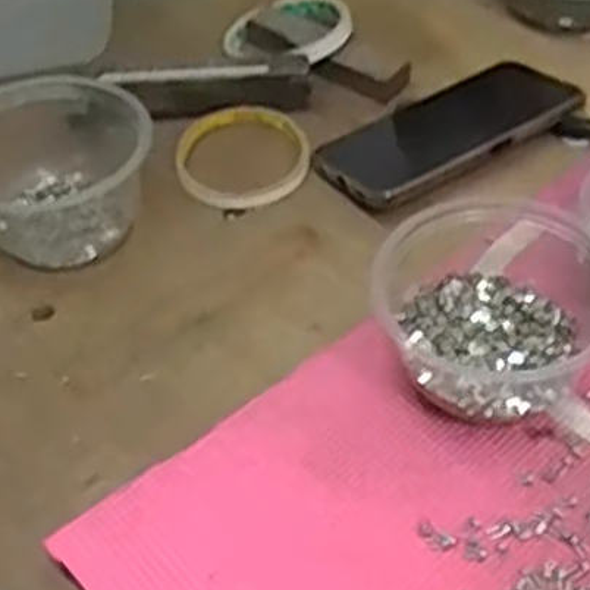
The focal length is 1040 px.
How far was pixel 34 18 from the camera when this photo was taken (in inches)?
28.16

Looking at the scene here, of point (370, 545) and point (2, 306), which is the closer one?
point (370, 545)

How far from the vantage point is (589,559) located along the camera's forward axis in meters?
0.437

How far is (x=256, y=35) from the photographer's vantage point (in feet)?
2.417

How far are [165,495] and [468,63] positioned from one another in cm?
37.8

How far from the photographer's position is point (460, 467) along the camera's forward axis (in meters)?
0.473

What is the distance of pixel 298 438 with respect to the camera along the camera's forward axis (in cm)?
48.8

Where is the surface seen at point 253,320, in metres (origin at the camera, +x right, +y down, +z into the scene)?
(-0.022, 0.015, 0.564)

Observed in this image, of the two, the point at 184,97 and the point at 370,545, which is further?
the point at 184,97

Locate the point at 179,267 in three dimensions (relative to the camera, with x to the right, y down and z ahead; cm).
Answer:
(-6.4, -1.4, 58.7)

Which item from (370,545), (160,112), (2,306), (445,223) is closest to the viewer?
(370,545)

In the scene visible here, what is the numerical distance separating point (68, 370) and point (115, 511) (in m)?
0.098

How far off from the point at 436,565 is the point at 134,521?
0.448 ft

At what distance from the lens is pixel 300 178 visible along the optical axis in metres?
0.635

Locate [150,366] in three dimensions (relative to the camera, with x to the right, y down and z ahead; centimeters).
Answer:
(-7.4, 3.7, 53.6)

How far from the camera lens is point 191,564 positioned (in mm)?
449

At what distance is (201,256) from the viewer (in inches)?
23.34

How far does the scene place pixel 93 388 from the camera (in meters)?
0.524

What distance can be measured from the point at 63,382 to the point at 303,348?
0.125m

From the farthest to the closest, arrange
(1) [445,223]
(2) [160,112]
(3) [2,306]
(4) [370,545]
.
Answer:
(2) [160,112]
(3) [2,306]
(1) [445,223]
(4) [370,545]

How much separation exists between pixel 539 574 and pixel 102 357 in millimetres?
247

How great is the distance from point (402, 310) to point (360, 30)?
28.6 cm
